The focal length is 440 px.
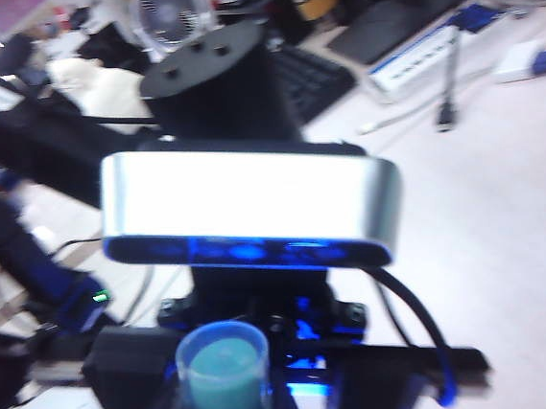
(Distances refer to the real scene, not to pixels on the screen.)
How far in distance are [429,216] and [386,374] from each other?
336 millimetres

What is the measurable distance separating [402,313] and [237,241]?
32.1cm

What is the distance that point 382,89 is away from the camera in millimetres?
651

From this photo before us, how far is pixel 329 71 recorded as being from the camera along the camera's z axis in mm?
758

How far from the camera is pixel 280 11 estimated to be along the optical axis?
102.3 centimetres

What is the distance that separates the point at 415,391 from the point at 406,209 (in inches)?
13.91

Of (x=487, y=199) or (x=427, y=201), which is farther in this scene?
(x=427, y=201)

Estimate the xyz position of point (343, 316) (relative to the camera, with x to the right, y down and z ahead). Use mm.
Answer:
(26, 42, 162)

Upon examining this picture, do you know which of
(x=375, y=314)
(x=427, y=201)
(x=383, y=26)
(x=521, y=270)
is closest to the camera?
(x=521, y=270)

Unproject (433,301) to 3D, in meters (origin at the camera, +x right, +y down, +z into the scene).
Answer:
(0.139, 0.084, 0.379)

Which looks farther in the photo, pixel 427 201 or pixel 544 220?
pixel 427 201

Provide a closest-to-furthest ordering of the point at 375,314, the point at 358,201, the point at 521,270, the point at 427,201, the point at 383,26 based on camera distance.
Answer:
the point at 358,201 → the point at 521,270 → the point at 375,314 → the point at 427,201 → the point at 383,26

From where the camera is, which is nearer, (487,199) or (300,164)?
(300,164)

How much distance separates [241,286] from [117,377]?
0.165 ft

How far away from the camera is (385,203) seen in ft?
0.337

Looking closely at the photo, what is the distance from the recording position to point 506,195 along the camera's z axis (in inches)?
16.28

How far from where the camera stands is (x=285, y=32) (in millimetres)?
1051

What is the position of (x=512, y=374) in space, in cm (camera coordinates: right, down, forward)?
(16.7, 11.9, 30.4)

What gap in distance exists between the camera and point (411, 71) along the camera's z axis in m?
0.631

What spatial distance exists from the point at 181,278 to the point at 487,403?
0.438 metres

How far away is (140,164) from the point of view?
0.104m

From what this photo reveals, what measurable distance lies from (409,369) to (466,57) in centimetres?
58.6

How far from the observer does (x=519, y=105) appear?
48.9 cm
